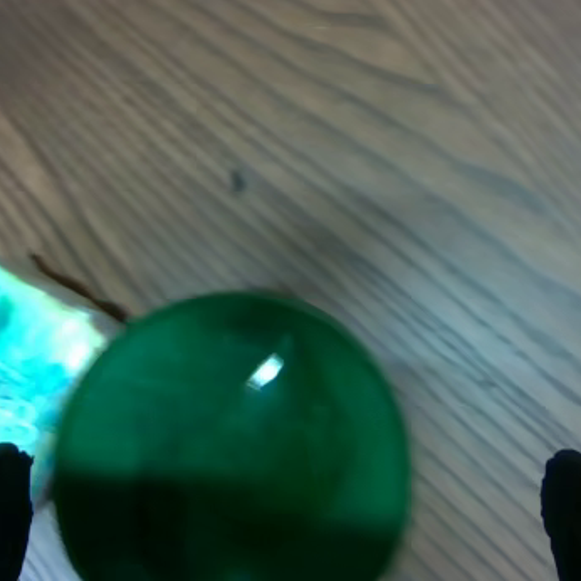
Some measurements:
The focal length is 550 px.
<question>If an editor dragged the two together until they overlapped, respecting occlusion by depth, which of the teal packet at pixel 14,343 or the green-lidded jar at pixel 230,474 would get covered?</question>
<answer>the teal packet</answer>
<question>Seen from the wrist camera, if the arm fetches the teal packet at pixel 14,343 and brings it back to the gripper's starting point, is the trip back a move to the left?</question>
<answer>no</answer>
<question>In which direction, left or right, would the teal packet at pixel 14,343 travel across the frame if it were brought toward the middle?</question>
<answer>right</answer>
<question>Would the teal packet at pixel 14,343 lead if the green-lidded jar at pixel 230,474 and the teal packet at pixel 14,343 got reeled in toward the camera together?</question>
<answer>no</answer>
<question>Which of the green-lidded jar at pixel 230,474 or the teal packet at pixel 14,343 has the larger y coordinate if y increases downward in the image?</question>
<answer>the green-lidded jar</answer>
